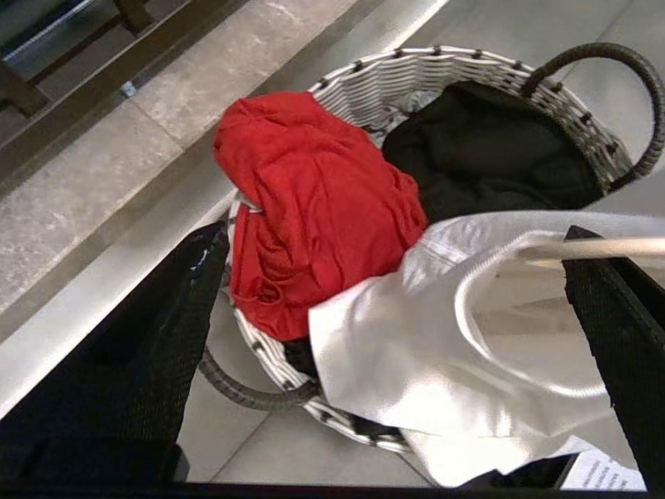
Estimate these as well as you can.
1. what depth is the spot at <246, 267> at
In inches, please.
about 15.6 inches
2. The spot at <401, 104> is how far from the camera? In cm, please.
about 50.5 centimeters
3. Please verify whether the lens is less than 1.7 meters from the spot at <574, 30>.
yes
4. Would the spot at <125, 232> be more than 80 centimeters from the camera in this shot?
no
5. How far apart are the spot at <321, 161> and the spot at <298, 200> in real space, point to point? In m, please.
about 0.039 meters
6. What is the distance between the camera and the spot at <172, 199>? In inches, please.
about 21.3 inches
